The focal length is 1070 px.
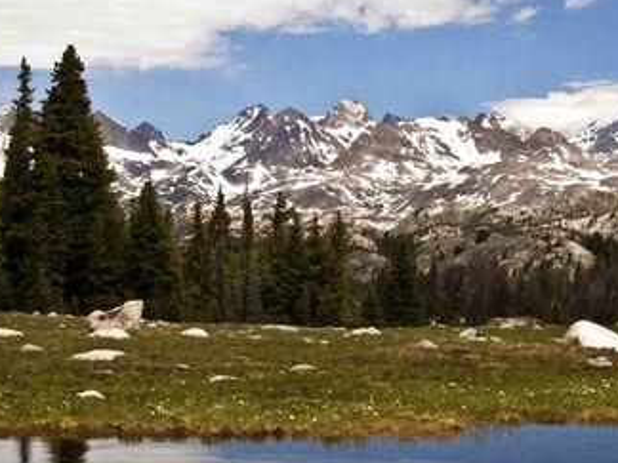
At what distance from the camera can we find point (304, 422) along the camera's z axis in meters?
30.5

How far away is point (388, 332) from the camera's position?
64.4 m

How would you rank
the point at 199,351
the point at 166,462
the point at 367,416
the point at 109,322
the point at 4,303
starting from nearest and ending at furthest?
the point at 166,462 < the point at 367,416 < the point at 199,351 < the point at 109,322 < the point at 4,303

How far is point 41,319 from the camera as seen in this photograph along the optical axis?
62.7 meters

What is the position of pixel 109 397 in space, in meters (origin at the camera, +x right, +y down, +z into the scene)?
(-6.11, 5.13, 33.61)

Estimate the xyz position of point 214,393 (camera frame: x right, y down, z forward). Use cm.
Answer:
(-303, 526, 3497)

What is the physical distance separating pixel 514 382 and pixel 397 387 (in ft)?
17.5

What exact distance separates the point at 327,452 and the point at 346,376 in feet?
41.2

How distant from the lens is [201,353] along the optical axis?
46.7m

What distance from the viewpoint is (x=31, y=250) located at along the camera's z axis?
8051cm

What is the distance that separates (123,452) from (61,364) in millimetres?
14024

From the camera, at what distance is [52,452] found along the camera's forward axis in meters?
27.0

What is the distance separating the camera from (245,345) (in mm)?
51766

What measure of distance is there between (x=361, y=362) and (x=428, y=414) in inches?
512

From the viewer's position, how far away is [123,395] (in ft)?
112

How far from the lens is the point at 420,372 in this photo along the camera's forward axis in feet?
138

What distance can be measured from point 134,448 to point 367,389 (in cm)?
1105

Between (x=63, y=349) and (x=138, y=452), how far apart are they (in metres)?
19.4

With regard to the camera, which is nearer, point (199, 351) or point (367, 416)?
point (367, 416)

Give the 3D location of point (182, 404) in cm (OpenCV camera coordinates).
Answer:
(-377, 521, 3243)

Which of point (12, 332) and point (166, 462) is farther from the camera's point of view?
point (12, 332)

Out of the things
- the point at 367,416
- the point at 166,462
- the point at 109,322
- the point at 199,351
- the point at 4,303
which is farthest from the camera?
the point at 4,303

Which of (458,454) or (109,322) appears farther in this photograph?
(109,322)
